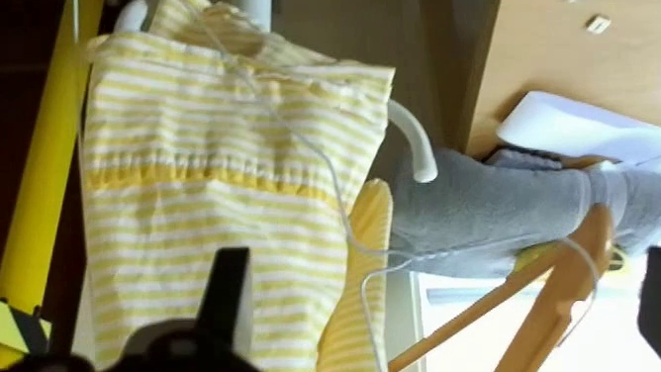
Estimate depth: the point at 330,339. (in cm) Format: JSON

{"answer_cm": 36.3}

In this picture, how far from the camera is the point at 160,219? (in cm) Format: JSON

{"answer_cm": 32.1}

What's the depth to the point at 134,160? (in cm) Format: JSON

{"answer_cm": 32.7}

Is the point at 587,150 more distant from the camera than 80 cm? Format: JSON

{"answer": true}

